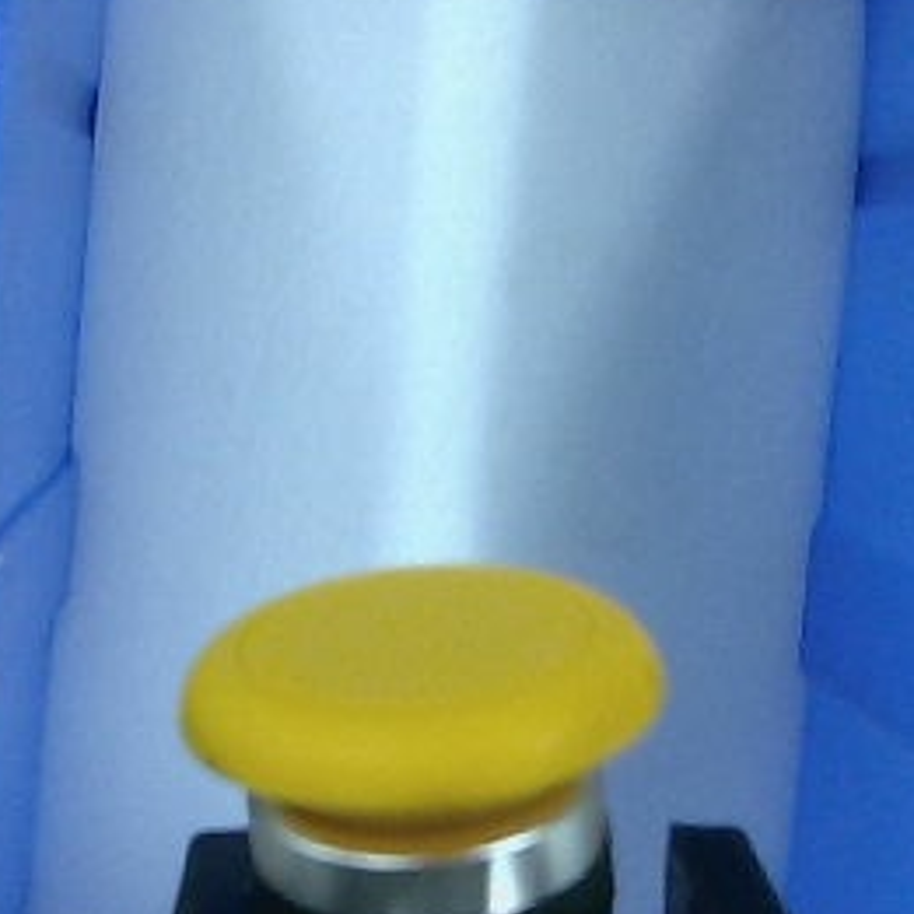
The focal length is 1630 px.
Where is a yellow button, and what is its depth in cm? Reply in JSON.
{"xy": [414, 698], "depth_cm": 14.1}
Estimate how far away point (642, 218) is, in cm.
37.1
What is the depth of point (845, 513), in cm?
36.2
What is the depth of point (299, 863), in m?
0.14
